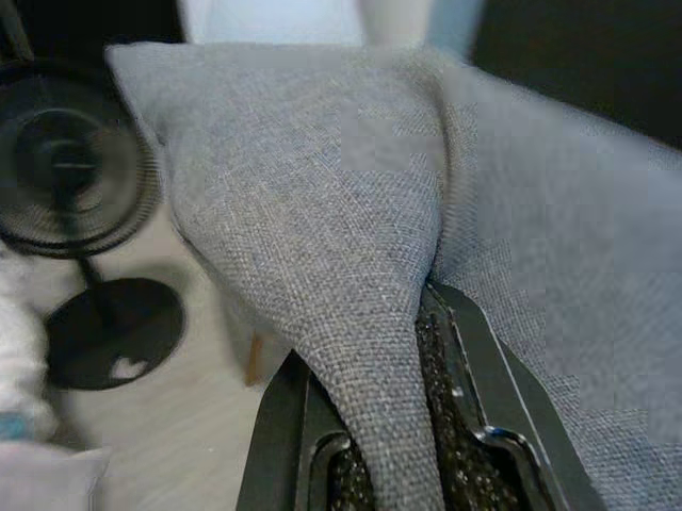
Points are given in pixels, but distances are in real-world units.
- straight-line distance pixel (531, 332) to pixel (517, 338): 0.4 centimeters.
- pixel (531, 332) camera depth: 9.9 centimeters.
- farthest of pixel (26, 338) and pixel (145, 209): Pixel (145, 209).
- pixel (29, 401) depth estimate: 50.5 centimeters.
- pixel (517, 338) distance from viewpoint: 9.8 centimeters.
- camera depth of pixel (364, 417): 6.2 centimeters.
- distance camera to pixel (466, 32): 93.8 centimeters.
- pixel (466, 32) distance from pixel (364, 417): 104.8 centimeters.
